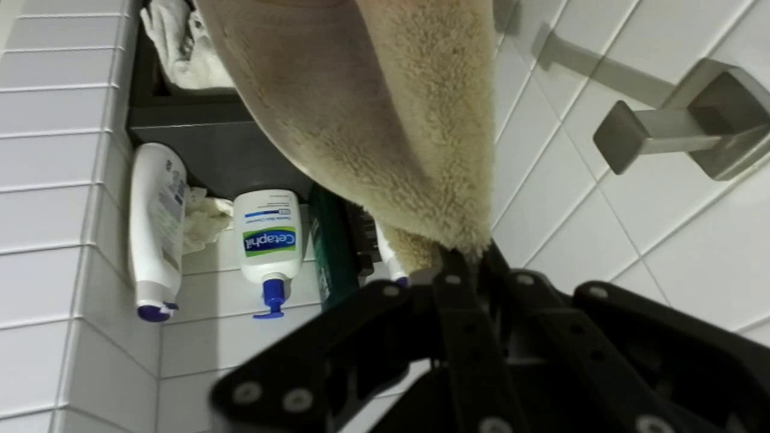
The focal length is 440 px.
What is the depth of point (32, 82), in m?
0.527
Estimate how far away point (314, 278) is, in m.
0.691
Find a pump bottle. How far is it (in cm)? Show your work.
Pixel: (270, 235)
Opposite edges: (263, 189), (277, 315)
Size in the image = √((277 - 263)² + (315 - 189)²) = 127 px
True size ≈ 19.9 cm
Depth = focal length · true size / size in the image = 440 · 19.9 / 127 = 68.9 cm
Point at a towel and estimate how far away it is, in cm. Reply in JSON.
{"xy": [446, 138], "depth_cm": 13.4}
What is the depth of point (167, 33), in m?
0.650
